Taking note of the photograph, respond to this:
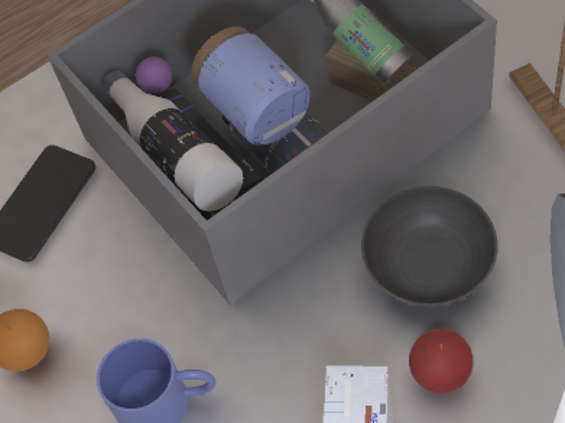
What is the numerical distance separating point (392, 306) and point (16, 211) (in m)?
0.461

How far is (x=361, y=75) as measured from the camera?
1.422m

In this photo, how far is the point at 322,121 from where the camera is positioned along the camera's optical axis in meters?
1.449

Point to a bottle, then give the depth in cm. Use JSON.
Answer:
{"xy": [360, 31], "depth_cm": 136.0}

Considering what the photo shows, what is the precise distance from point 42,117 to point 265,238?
0.382m

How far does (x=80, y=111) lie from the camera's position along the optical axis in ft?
4.534

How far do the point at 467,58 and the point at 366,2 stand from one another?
26.3 centimetres

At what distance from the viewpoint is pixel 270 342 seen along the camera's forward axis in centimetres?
131.3

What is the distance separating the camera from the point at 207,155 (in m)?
1.241

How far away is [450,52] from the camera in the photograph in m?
1.274

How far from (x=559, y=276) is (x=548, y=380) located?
66.9 cm

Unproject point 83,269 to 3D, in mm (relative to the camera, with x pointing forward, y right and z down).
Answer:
(1386, -229, 66)

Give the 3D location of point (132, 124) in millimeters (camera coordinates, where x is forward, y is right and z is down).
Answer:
(1314, -164, -95)

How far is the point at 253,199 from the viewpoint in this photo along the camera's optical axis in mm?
1215

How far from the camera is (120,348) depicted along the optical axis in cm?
124.8

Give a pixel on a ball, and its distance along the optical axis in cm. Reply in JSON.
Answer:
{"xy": [153, 75], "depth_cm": 136.9}
